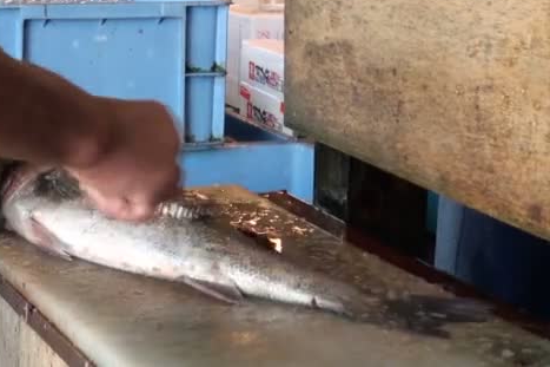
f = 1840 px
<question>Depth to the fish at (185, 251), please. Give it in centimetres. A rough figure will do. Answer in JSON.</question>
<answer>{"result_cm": 184}</answer>
